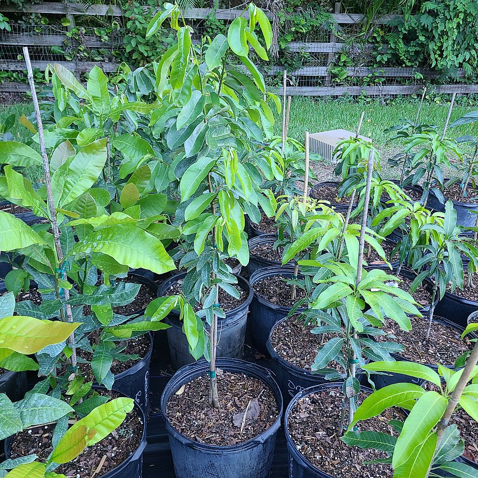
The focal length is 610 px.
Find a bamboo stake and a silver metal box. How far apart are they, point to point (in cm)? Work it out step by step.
Bamboo stake: at (49, 201), depth ~ 130.6 cm
Silver metal box: at (330, 143), depth ~ 358.4 cm
Offset in the image plane ~ 105.4 cm
Depth offset = 358.4 - 130.6 = 227.8 cm
Total distance = sqrt(offset in the image plane**2 + depth offset**2) = sqrt(105.4**2 + 227.8**2) = 251.0 cm
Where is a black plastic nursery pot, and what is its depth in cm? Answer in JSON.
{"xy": [296, 374], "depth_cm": 173.9}
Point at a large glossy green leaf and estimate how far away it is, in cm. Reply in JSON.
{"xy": [127, 248], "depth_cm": 123.0}
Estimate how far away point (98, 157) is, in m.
1.340
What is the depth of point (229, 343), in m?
1.967
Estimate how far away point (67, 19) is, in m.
4.858
